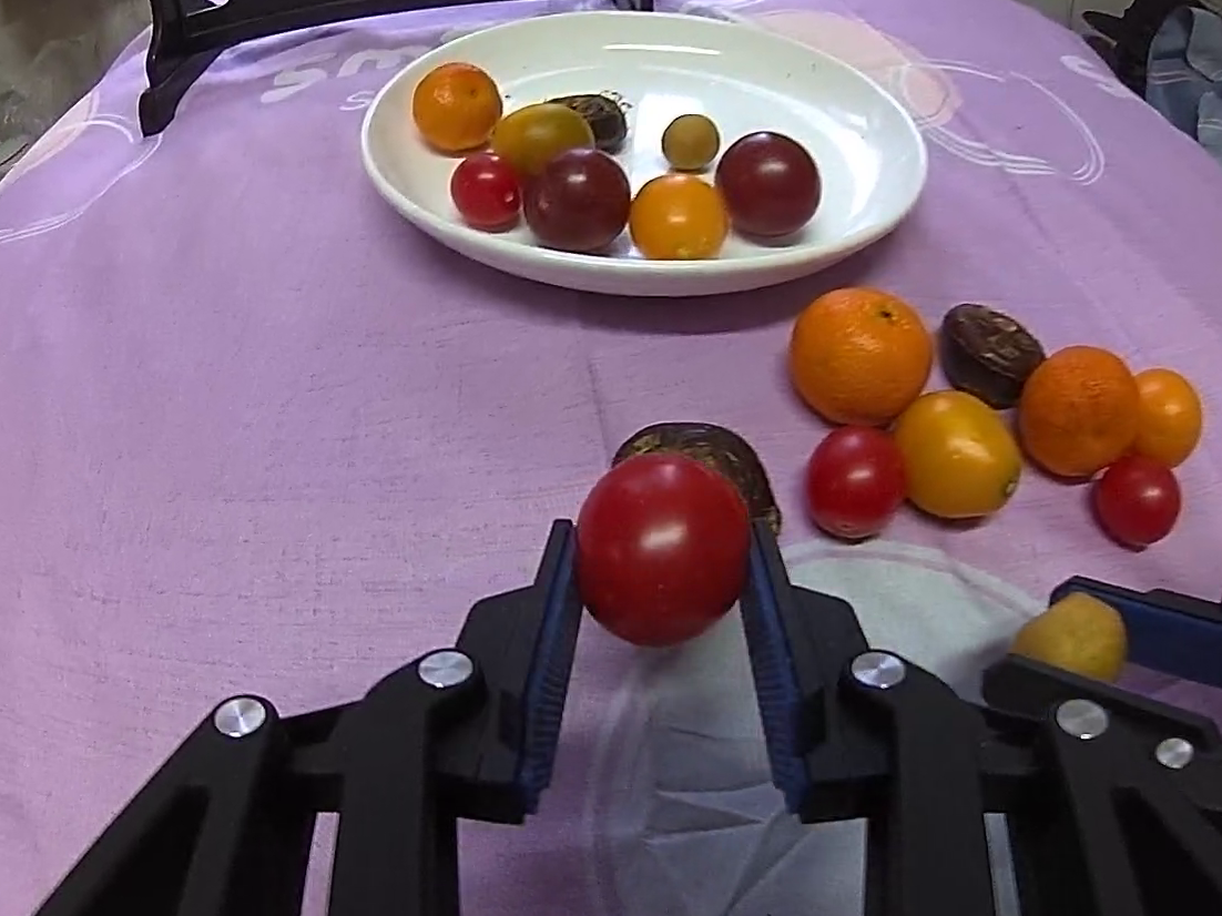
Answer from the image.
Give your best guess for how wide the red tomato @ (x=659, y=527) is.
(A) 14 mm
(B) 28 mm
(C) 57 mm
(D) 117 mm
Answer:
(B)
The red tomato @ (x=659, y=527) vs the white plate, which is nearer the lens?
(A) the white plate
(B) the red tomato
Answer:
(B)
